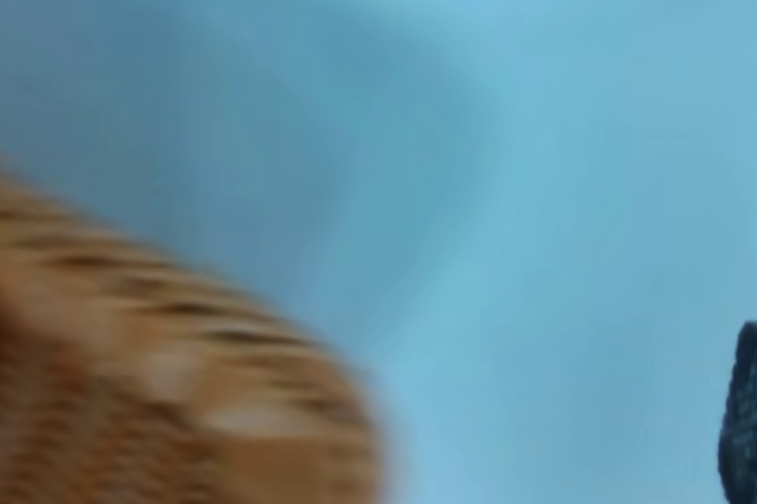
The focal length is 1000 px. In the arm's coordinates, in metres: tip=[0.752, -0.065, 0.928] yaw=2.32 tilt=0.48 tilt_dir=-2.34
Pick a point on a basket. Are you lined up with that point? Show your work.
Basket: at (135, 426)
Where the gripper would land: (339, 292)
Offset right in the picture ≈ -0.061 m
Offset up in the picture ≈ -0.038 m
Picture right, in the arm's axes = (cos(yaw), sin(yaw)) = (cos(2.32), sin(2.32)) = (-0.681, 0.732)
Picture up, in the arm's axes = (-sin(yaw), cos(yaw)) = (-0.732, -0.681)
Move = offset right * picture right + offset up * picture up = -0.061 * (-0.681, 0.732) + (-0.038) * (-0.732, -0.681) = (0.069, -0.019) m
New position = tip + move = (0.752, -0.065) + (0.069, -0.019) = (0.821, -0.084) m
Distance to move = sqrt(0.069^2 + (-0.019)^2) = 0.072 m
Lined up (within 0.02 m)? 0.072 >= 0.02, so no
